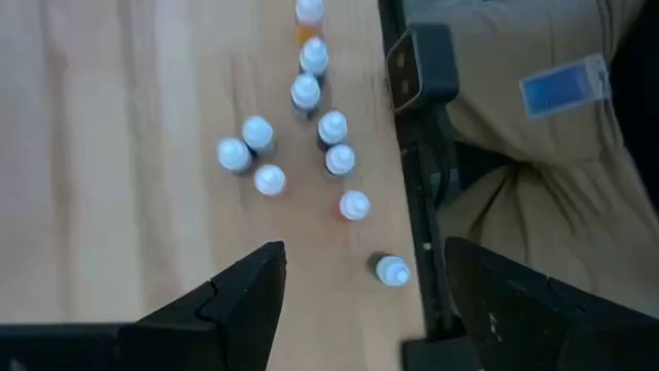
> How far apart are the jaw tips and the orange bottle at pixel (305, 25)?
6.7 inches
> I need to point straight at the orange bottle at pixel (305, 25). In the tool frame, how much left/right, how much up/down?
left 1.1 inches, then up 3.2 inches
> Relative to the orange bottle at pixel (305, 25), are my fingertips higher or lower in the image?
lower
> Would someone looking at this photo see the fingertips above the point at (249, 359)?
yes
